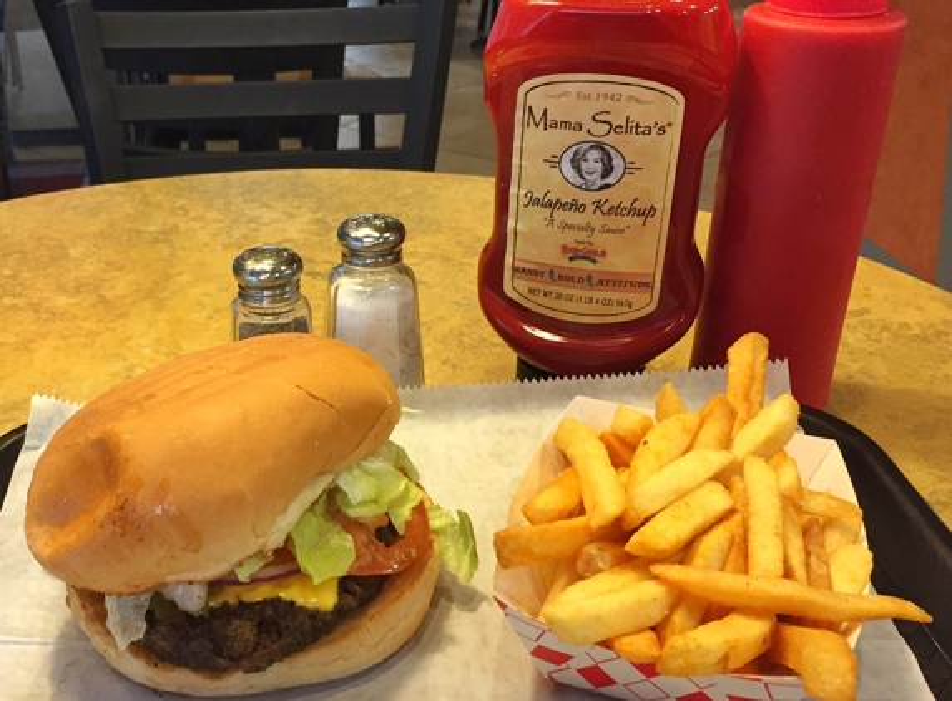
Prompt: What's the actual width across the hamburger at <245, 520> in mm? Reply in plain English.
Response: The true width of the hamburger at <245, 520> is 127mm.

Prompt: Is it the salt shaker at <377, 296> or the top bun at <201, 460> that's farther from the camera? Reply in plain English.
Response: Of the pair the salt shaker at <377, 296> and the top bun at <201, 460>, the one farther out is the salt shaker.

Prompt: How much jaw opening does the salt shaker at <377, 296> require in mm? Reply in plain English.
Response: The span of the salt shaker at <377, 296> from edge to edge is 33mm.

